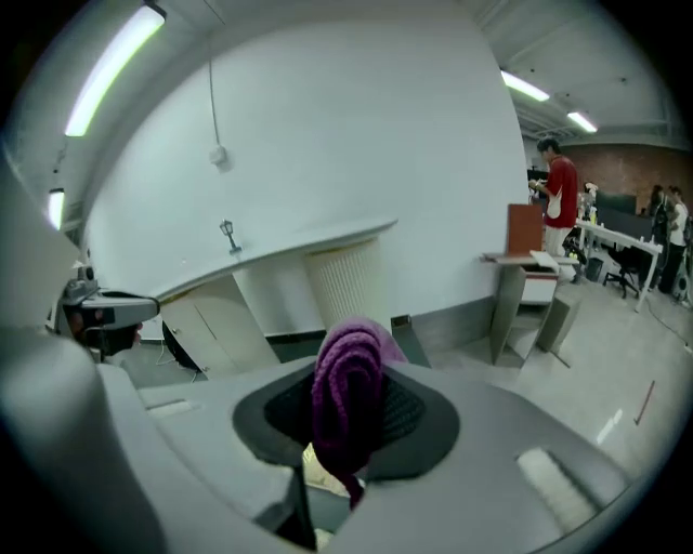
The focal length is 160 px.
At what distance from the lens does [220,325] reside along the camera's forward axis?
56.2 cm

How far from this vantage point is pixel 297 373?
77 millimetres

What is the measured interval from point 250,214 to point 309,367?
38.62 inches

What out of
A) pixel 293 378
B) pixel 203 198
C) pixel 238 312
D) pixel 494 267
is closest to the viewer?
pixel 293 378

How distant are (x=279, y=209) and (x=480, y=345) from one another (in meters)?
1.69

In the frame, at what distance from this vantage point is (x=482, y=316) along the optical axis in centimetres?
103.0

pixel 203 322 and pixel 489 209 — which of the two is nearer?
pixel 203 322

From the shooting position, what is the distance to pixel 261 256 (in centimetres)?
38.5

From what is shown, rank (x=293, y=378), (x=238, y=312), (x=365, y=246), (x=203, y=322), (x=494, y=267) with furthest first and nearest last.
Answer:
(x=494, y=267), (x=238, y=312), (x=203, y=322), (x=365, y=246), (x=293, y=378)

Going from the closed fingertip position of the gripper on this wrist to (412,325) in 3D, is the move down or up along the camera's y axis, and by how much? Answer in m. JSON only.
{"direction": "down", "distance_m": 0.293}

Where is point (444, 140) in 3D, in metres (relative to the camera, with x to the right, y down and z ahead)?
(0.530, -0.737, 0.648)

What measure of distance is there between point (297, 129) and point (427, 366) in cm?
140.8

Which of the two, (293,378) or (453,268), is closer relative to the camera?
(293,378)

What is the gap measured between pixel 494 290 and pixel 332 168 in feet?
4.55

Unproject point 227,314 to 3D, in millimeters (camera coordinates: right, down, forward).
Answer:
(-511, 166, 599)

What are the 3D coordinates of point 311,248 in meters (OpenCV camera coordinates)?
(-0.084, -0.065, 0.378)

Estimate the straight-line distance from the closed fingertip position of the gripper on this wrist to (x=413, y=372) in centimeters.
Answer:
5.2

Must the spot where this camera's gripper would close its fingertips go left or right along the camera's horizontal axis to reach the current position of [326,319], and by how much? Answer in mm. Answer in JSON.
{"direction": "left", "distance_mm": 68}

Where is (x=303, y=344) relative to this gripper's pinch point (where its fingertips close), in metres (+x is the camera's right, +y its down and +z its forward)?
(-0.303, 0.445, 0.994)

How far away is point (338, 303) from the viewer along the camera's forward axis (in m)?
0.50

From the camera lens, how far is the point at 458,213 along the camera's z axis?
31.58 inches

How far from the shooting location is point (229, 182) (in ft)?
2.41

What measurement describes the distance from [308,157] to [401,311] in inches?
42.05

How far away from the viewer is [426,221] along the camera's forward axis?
827 mm

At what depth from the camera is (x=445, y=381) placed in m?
0.06

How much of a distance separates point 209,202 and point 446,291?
1.63 m

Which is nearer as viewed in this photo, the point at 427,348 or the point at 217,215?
the point at 217,215
